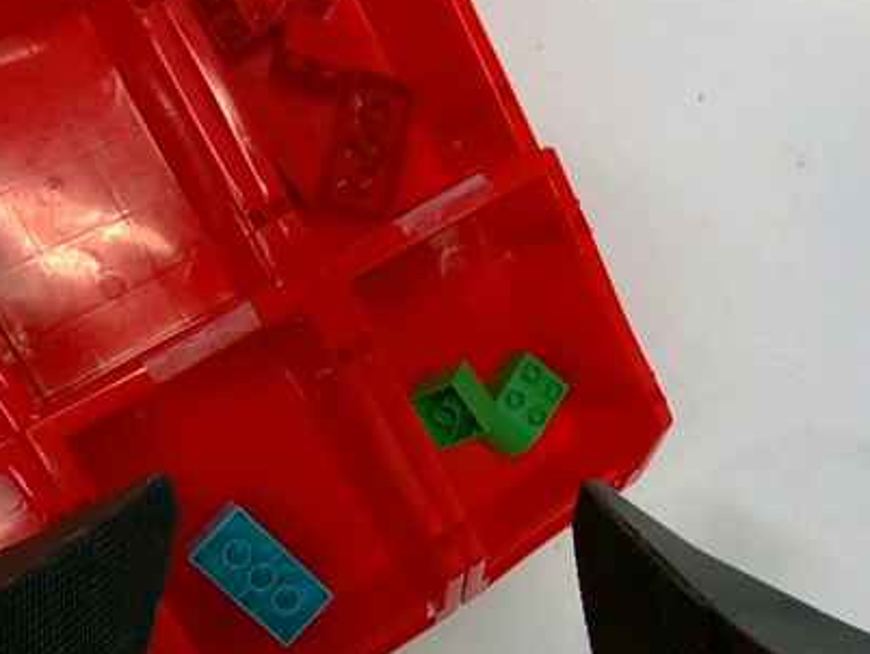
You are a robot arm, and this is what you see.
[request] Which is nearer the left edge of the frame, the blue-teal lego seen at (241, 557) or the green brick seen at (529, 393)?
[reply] the blue-teal lego
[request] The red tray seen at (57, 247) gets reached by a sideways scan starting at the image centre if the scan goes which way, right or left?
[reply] left
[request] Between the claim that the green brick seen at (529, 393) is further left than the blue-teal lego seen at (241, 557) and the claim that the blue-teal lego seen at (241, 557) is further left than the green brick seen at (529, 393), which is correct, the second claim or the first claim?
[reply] the second claim
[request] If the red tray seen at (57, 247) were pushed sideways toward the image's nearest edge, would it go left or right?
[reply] left
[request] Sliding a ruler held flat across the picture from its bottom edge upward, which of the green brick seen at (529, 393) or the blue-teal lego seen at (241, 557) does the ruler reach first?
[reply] the blue-teal lego
